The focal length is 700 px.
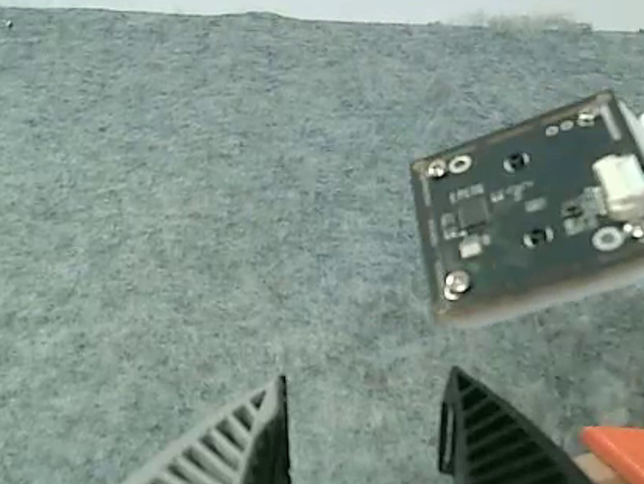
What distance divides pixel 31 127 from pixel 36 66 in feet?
0.159

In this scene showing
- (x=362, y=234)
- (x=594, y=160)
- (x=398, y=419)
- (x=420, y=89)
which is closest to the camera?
(x=594, y=160)

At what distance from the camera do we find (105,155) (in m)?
0.293

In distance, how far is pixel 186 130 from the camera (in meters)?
0.305

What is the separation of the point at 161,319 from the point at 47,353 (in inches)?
1.38

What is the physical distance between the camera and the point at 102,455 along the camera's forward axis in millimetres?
196

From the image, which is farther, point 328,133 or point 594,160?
point 328,133

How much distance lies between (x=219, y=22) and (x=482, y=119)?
14.8cm

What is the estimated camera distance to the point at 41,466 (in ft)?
0.638

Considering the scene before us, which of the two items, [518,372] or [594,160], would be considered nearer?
[594,160]

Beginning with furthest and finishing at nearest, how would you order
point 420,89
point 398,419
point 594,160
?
point 420,89, point 398,419, point 594,160

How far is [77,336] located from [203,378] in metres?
0.045

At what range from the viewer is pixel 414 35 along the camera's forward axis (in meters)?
0.366

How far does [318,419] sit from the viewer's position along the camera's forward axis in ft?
0.662

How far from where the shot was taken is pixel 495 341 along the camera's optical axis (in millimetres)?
219

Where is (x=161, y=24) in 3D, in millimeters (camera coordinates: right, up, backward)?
(-81, 110, -370)

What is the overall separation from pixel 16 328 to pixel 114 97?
130 mm

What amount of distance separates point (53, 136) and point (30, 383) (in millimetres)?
125

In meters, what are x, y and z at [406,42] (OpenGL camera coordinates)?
(0.043, 0.100, -0.360)

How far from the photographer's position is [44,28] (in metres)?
0.365

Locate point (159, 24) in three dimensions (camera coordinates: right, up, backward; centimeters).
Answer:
(-8.2, 11.0, -37.0)

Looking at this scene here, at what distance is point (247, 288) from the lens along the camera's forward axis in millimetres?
240

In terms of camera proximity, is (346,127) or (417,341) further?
(346,127)
